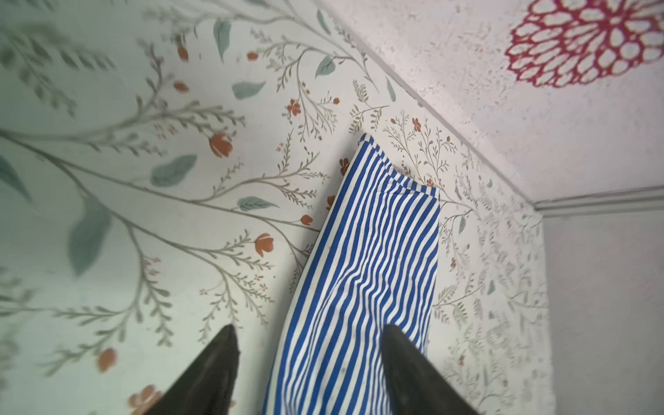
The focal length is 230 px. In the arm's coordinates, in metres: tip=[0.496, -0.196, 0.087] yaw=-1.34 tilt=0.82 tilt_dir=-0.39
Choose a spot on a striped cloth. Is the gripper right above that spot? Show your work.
Striped cloth: at (367, 280)
Where the gripper would land: (251, 302)
Error right in the image ≈ 0.106 m
Error up in the image ≈ 0.007 m
Image right, in the arm's axes = (cos(yaw), sin(yaw)) = (cos(-1.34), sin(-1.34)) = (0.229, -0.973)
Image up, in the arm's axes = (-sin(yaw), cos(yaw)) = (0.973, 0.229)
Move = error right × image right + error up × image up = 0.106 × (0.229, -0.973) + 0.007 × (0.973, 0.229) = (0.031, -0.102) m
Goal = tip + move = (0.496, -0.196) + (0.031, -0.102) = (0.527, -0.298) m
Length of the move = √(0.031² + (-0.102)²) = 0.107 m
Lined up (within 0.02 m)? 0.107 ≥ 0.02, so no
